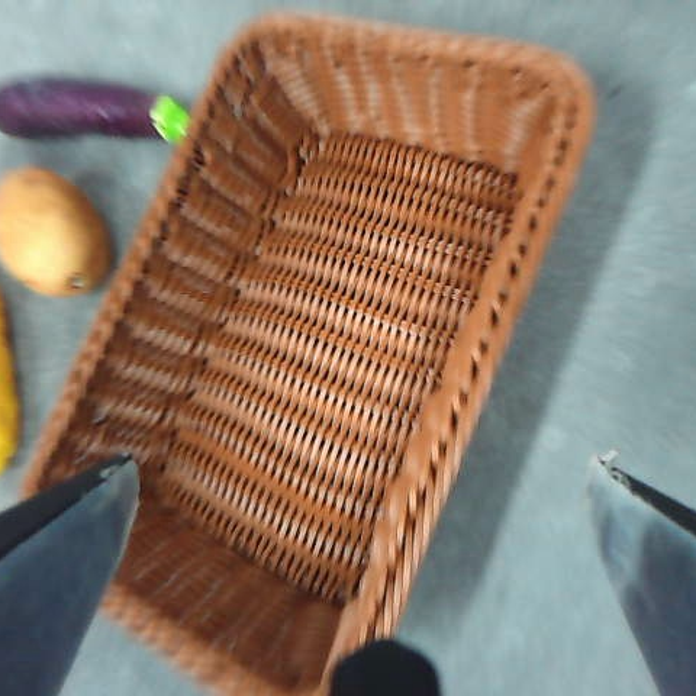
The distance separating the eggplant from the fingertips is 393 mm.
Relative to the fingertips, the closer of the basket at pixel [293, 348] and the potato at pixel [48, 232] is the basket.
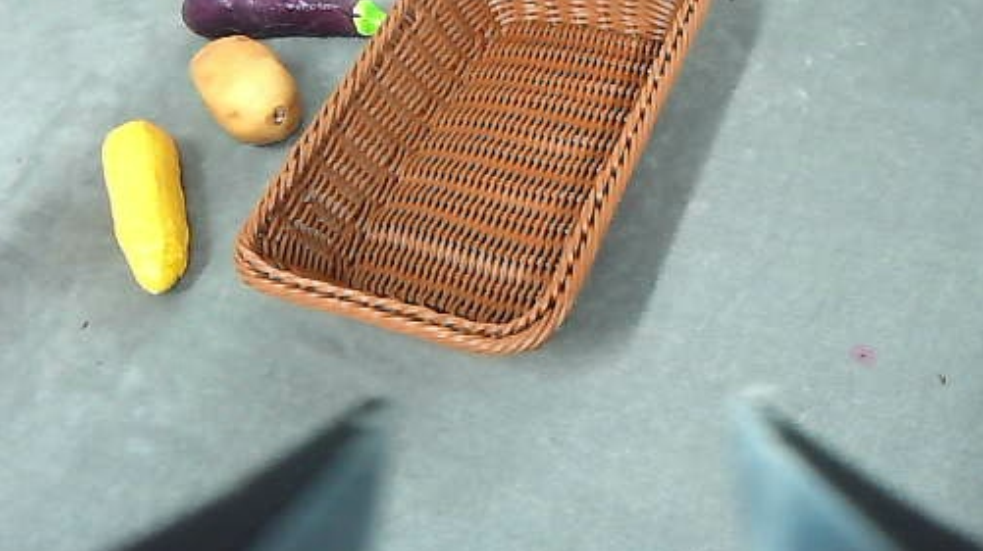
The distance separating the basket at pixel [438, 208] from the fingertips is 408 mm.
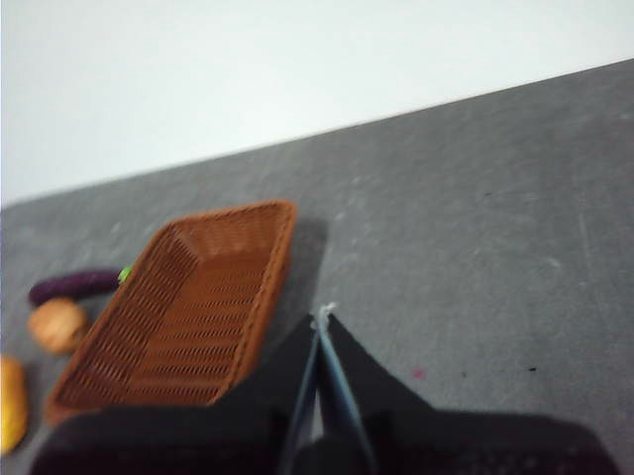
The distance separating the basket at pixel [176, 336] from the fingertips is 402 mm.
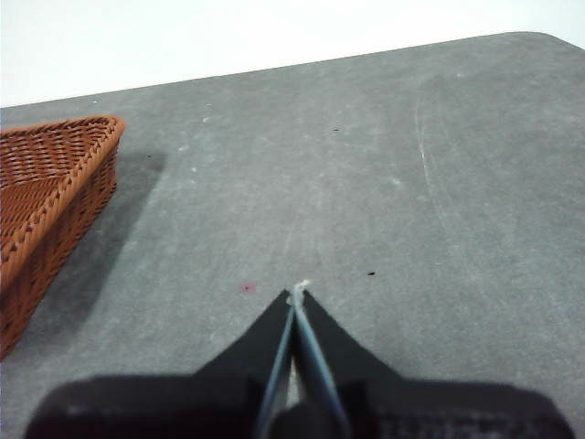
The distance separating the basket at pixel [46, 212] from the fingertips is 240 mm.
